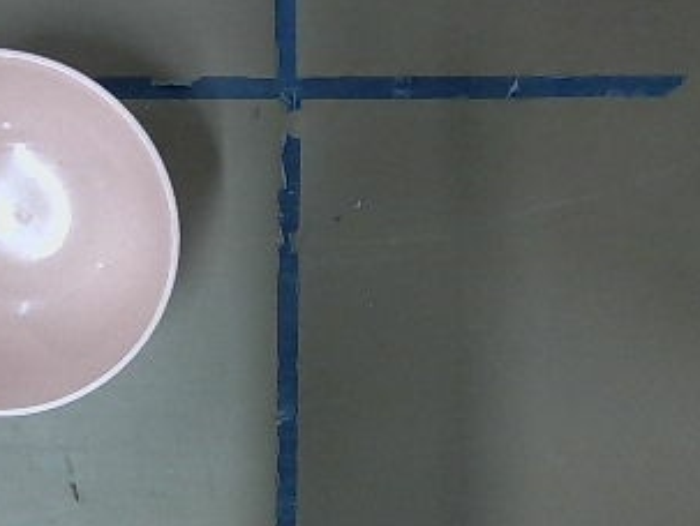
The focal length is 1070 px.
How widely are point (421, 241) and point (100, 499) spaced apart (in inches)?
7.82

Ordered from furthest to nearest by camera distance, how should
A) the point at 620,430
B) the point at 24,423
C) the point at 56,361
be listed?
the point at 620,430, the point at 24,423, the point at 56,361

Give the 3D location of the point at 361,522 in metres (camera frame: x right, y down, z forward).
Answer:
(0.005, 0.127, 0.530)

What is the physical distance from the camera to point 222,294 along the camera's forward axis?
50.2cm

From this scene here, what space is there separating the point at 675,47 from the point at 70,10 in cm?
27.9

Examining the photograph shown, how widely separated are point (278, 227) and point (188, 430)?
108 millimetres

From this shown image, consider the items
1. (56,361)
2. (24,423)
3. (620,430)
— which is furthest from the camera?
(620,430)

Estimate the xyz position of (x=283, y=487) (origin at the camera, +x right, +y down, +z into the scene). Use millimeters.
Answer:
(-33, 109, 522)

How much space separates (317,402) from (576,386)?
0.125m

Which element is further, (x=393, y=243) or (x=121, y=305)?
(x=393, y=243)

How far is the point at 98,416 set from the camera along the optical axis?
0.505 meters

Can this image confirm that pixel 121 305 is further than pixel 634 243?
No

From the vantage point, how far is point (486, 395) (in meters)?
0.527

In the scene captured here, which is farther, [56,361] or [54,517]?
[54,517]

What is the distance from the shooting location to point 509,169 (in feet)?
1.671

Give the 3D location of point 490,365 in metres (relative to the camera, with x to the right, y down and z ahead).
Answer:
(0.067, 0.049, 0.525)

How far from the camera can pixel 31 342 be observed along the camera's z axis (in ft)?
1.547

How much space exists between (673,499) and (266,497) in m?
0.200

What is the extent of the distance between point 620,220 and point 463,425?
0.404 ft

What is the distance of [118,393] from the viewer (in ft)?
1.653

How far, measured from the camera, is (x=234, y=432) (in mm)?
515

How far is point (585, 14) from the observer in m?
0.501

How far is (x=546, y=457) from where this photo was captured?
21.12 inches
